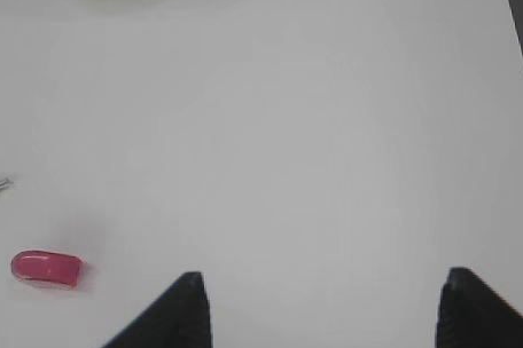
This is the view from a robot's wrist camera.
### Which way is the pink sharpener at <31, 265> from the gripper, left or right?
Left

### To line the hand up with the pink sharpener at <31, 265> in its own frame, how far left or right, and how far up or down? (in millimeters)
Left 179 mm, down 129 mm

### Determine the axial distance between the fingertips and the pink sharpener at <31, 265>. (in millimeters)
Roughly 205 mm

